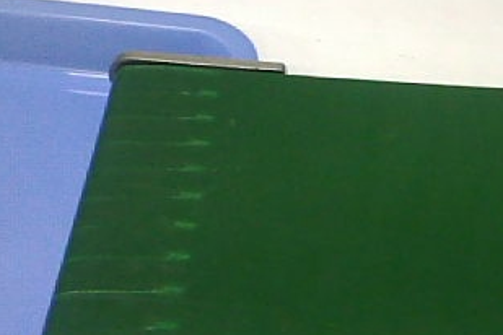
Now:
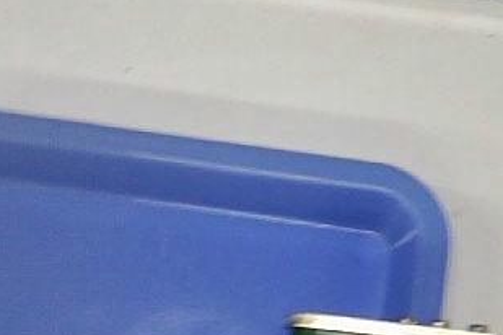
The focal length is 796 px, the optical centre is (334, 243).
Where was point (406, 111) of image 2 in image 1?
[228, 15]
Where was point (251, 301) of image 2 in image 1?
[93, 132]
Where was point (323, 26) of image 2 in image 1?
out of view
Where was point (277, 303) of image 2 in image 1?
hidden
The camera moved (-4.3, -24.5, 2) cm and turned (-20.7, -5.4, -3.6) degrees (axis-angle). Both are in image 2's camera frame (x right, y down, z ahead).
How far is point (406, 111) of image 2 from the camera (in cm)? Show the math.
Same point in image 1: (228, 15)
Lens distortion: small
Without the rotation = (228, 15) rotated by (20.7, 5.4, 3.6) degrees = (319, -352)
Parallax in y = -352 - 111 = -463 px
Pixels from centre = -352 - 243 = -595 px
Depth = (focal length * move down - pixels from centre * move ahead) / parallax = (796 * (-24.5) - (-595) * 2) / (-463) = (-19502 - (-1190)) / (-463) = -18312 / (-463) = 39.6 cm
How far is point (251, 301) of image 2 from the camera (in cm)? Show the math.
Same point in image 1: (93, 132)
Lens distortion: small
Without the rotation = (93, 132) rotated by (20.7, 5.4, 3.6) degrees = (166, -199)
Parallax in y = -199 - 301 = -500 px
Pixels from centre = -199 - 243 = -442 px
Depth = (focal length * move down - pixels from centre * move ahead) / parallax = (796 * (-24.5) - (-442) * 2) / (-500) = (-19502 - (-884)) / (-500) = -18618 / (-500) = 37.2 cm
